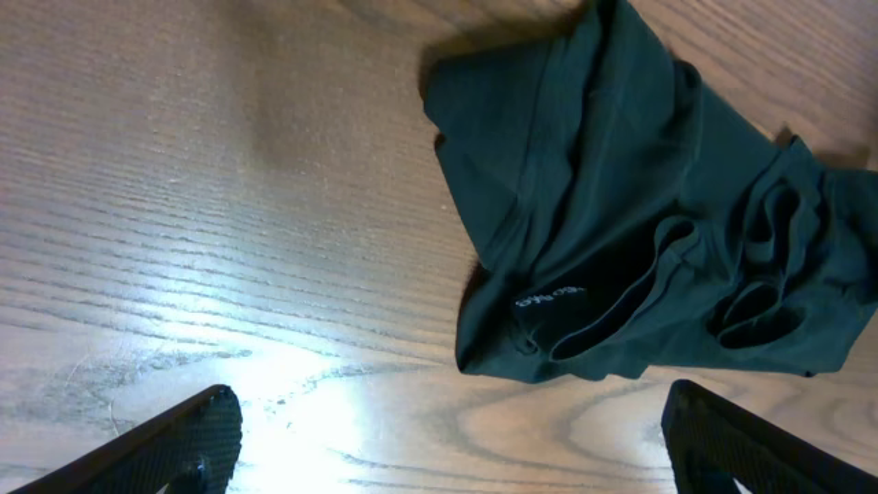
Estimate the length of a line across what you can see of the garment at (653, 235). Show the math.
True span ≈ 23.7 cm
Edge pixels: (649, 31), (656, 364)
Span in pixels = sqrt((656 - 649)^2 + (364 - 31)^2) = 333 px
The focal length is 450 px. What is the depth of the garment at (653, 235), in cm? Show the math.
Depth = focal length * true span / span in pixels = 450 * 23.7 / 333 = 32.0 cm
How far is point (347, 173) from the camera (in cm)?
23.8
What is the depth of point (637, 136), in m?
0.284
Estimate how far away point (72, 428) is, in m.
0.220
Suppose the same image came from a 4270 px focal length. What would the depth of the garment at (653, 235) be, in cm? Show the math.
Depth = focal length * true span / span in pixels = 4270 * 23.7 / 333 = 303.9 cm
